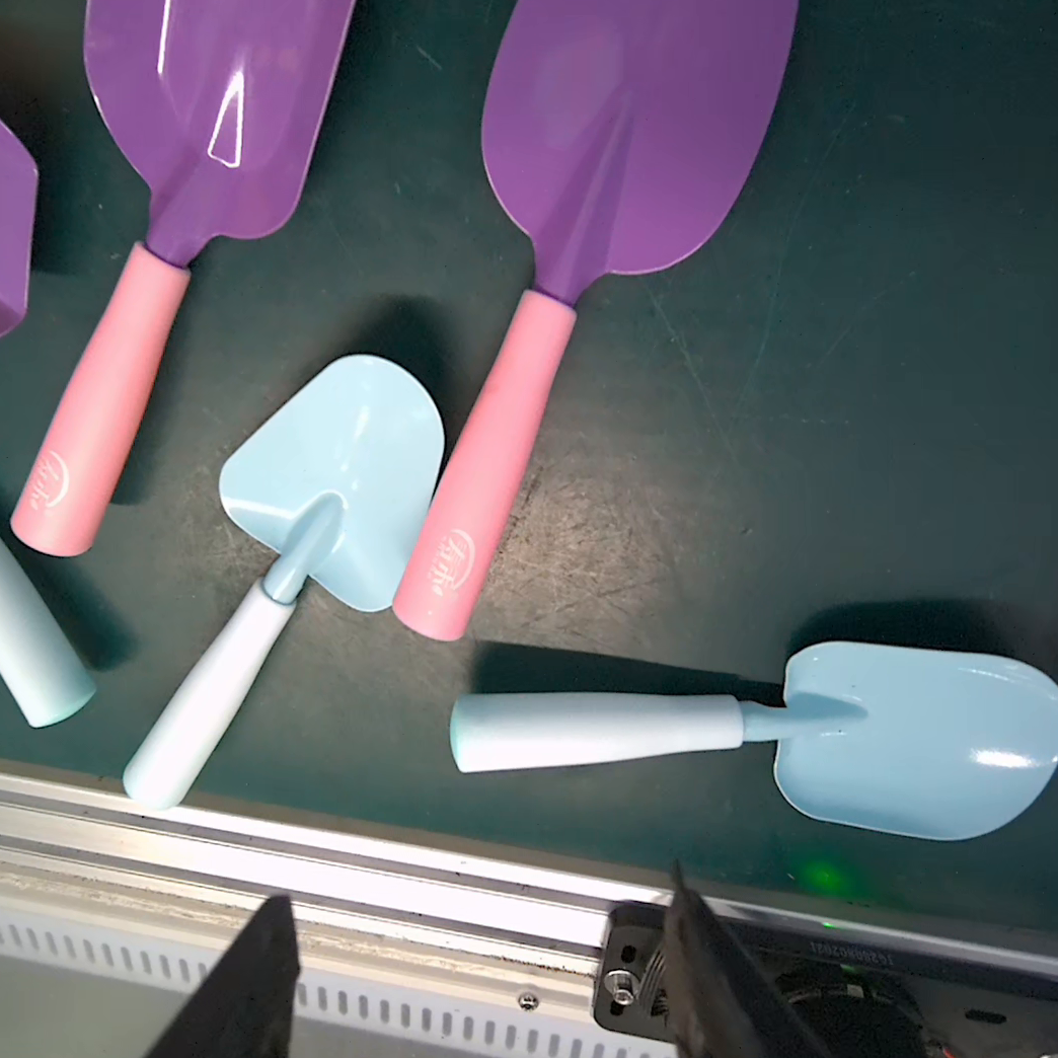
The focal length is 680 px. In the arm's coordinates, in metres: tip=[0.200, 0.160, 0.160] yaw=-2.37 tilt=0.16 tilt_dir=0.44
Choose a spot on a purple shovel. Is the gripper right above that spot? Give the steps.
Purple shovel: at (632, 92)
Spot straight below the gripper: (541, 529)
Gap right in the image ~ 0.018 m
Gap up in the image ~ 0.118 m
Image right, in the arm's axes = (cos(yaw), sin(yaw)) = (cos(-2.37), sin(-2.37)) = (-0.717, -0.697)
Image up, in the arm's axes = (-sin(yaw), cos(yaw)) = (0.697, -0.717)
Move = gap right * image right + gap up * image up = 0.018 * (-0.717, -0.697) + 0.118 * (0.697, -0.717) = (0.069, -0.097) m
Goal = tip + move = (0.200, 0.160) + (0.069, -0.097) = (0.269, 0.063) m
Distance to move = sqrt(0.069**2 + (-0.097)**2) = 0.119 m
Lined up (within 0.02 m)? 0.119 >= 0.02, so no
